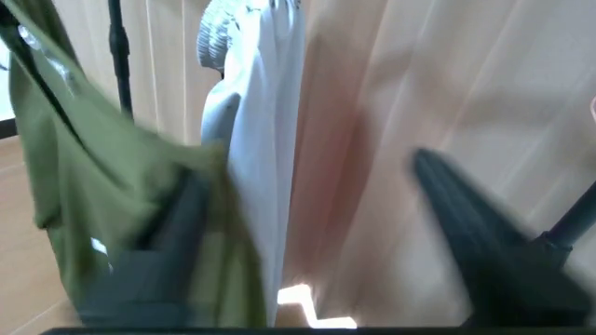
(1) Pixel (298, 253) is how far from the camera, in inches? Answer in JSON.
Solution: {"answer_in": 33.9}
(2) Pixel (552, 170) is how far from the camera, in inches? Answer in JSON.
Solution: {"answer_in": 17.4}
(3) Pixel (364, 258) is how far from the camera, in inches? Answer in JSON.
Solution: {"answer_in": 28.9}
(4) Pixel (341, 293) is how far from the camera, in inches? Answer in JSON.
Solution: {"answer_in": 33.6}
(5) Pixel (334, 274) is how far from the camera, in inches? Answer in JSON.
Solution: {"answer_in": 32.5}
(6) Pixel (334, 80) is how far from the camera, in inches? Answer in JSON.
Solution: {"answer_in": 21.2}
